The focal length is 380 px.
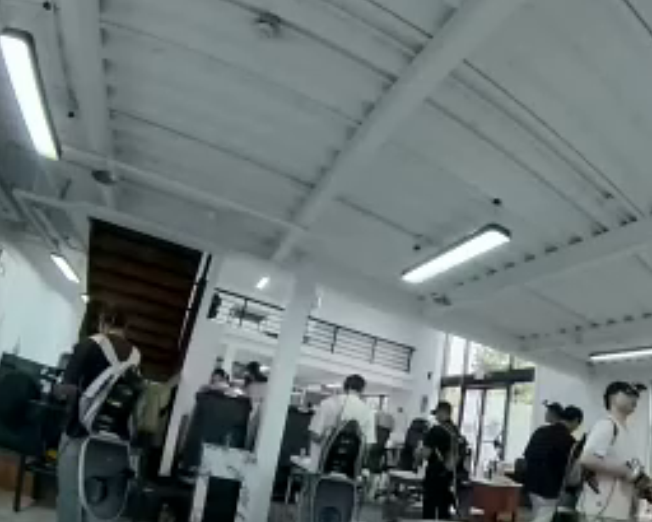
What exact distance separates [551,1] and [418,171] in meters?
1.390

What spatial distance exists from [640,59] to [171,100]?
8.701 feet

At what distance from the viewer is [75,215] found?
391.1 centimetres

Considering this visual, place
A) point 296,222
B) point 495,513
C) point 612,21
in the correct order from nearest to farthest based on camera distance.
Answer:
1. point 612,21
2. point 296,222
3. point 495,513

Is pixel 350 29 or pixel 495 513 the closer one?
pixel 350 29

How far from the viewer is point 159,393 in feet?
12.107

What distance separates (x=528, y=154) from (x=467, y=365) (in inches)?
140.04

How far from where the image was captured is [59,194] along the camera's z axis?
11.698 feet

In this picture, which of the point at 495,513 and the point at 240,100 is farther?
the point at 495,513

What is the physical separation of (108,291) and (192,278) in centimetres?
106.4

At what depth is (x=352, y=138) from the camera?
95.37 inches

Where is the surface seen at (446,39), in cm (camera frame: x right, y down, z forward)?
(48.3, -97.9, 155.1)

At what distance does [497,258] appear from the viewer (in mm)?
3375

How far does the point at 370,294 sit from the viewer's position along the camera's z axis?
14.181 ft

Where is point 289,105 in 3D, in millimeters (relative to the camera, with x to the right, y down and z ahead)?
(-237, -946, 2362)

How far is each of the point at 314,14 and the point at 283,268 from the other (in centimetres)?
272.7

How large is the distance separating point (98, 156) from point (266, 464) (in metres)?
3.045

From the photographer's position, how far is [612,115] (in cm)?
171.2

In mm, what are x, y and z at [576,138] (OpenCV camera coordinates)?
(1403, -769, 1938)

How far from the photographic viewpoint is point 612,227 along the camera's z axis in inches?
97.18

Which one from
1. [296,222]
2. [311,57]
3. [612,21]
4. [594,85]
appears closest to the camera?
[612,21]

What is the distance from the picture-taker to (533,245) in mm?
3023

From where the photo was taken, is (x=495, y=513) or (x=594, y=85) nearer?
(x=594, y=85)
